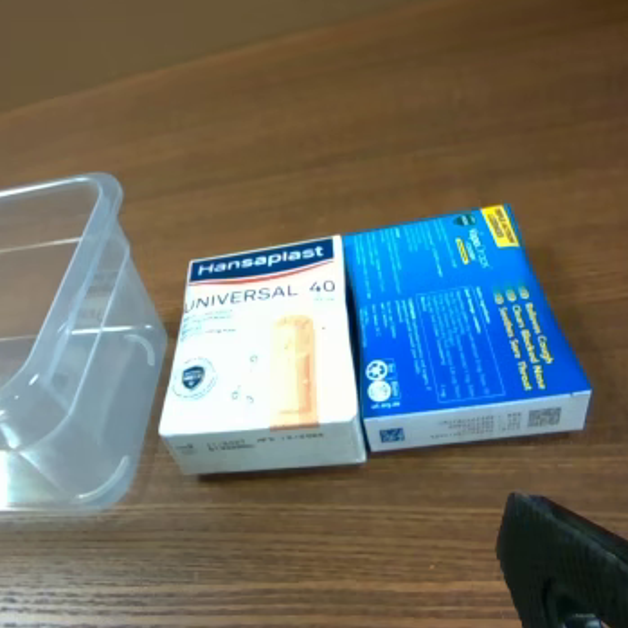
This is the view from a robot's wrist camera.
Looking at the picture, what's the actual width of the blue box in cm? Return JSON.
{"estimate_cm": 7.6}
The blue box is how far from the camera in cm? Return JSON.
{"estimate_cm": 22.1}
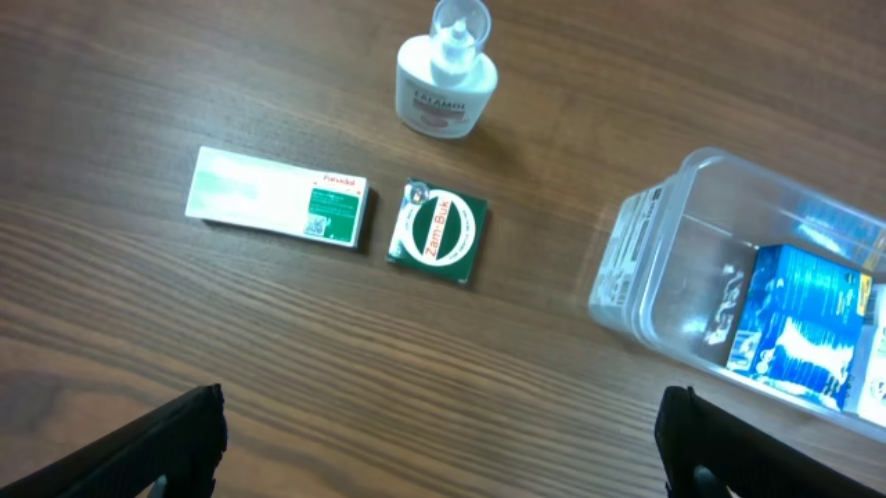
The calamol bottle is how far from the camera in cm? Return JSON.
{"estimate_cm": 25.5}
